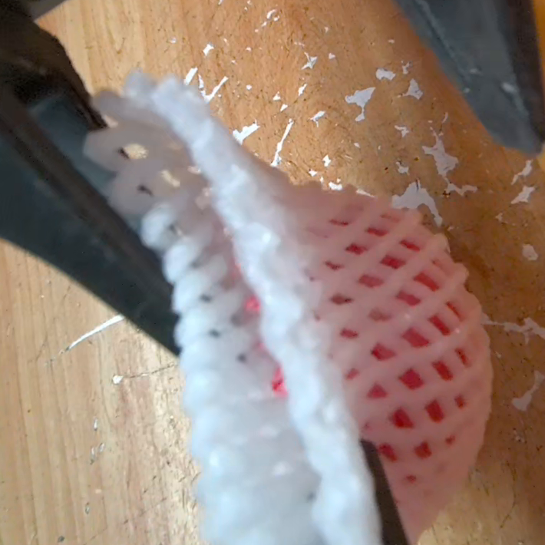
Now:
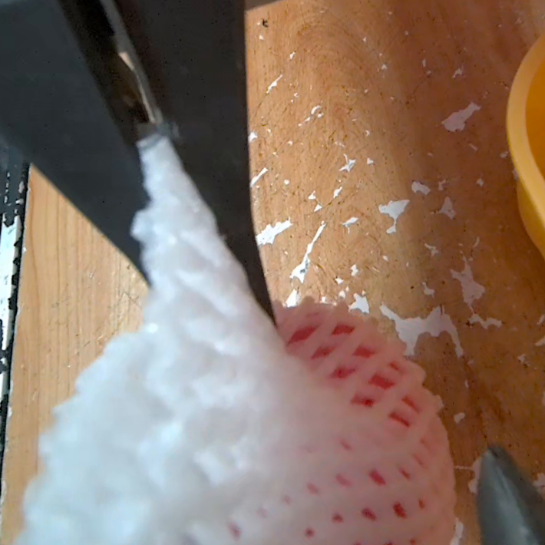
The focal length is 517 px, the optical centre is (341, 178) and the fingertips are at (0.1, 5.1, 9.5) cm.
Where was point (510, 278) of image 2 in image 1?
[481, 145]
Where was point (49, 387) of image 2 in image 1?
[24, 320]
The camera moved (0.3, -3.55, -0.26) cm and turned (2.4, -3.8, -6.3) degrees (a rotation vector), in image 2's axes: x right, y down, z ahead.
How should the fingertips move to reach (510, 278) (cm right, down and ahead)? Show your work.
Same point in image 1: (481, 145)
Lens distortion: small, but non-square pixels can throw off triangulation
Depth: about 21.4 cm
Right of the camera: about 7.0 cm
Down from the camera: about 3.9 cm
From the fingertips = (right, down, depth) - fingertips = (7.0, 3.9, 21.4) - (0.1, 5.1, 9.5) = (6.9, -1.2, 11.9) cm
Would the fingertips close on that exact spot? no
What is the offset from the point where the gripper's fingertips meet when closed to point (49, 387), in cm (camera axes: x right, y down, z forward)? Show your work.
Same point in image 1: (24, 320)
Lens distortion: small
Without the rotation = (24, 320) rotated by (-2.4, 3.8, 6.3) degrees = (52, 305)
Disparity in y = 305 - 387 = -82 px
Pixels from centre = 305 - 178 = 127 px
Depth = (focal length * move down - pixels from centre * move ahead) / disparity = (517 * (-3.55) - 127 * (-0.26)) / (-82) = (-1835.35 - (-33.02)) / (-82) = -1802.33 / (-82) = 22.0 cm
Right of the camera: about -12.4 cm
Down from the camera: about 8.4 cm
From the fingertips = (right, down, depth) - fingertips = (-12.4, 8.4, 22.0) - (0.1, 5.1, 9.5) = (-12.5, 3.3, 12.5) cm
Would the fingertips close on that exact spot? no
